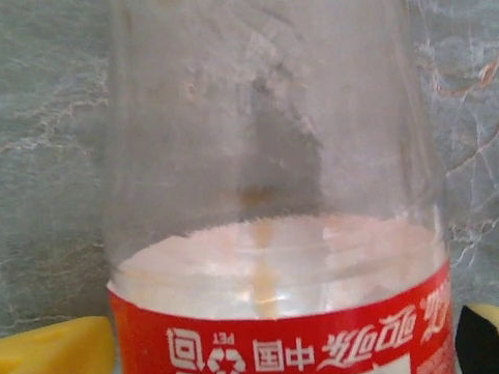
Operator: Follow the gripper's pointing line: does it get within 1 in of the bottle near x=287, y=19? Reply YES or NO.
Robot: NO.
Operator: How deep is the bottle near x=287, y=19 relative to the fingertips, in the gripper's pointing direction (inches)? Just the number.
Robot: 1.9
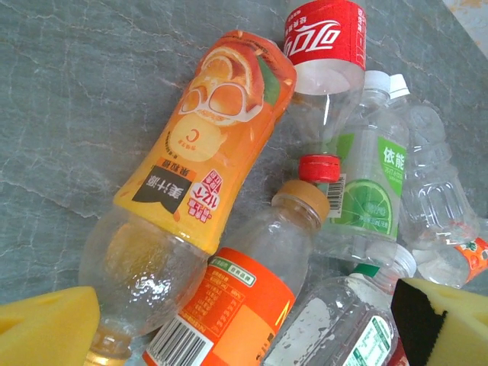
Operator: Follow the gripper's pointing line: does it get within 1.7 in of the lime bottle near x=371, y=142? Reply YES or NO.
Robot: NO.
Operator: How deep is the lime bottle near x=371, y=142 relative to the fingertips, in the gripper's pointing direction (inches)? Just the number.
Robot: 5.8
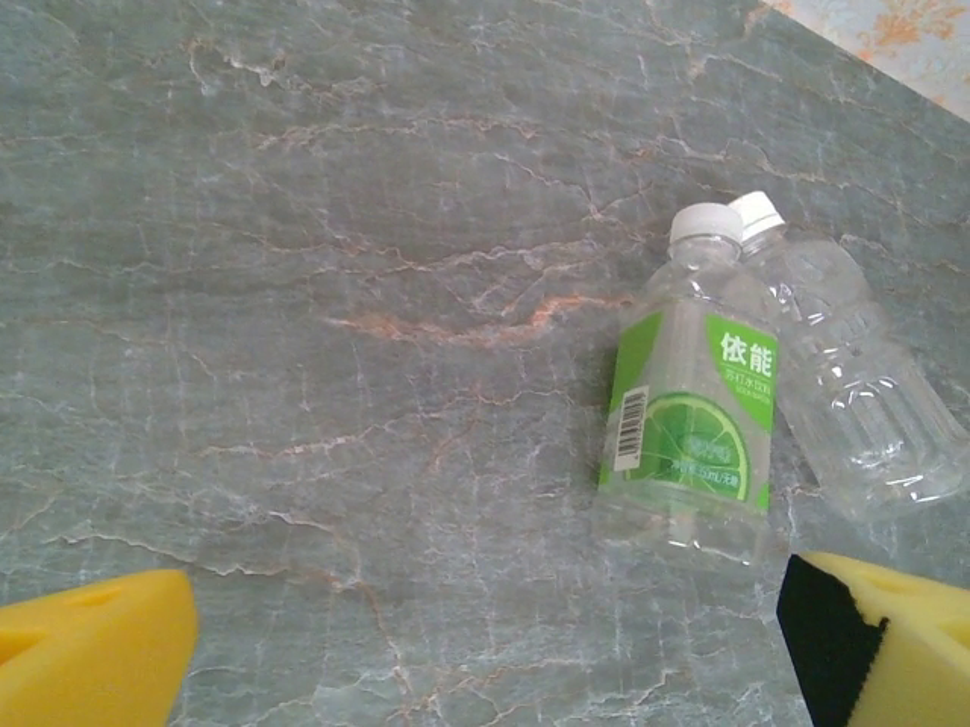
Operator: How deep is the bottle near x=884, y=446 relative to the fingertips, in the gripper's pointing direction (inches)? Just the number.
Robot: 5.5
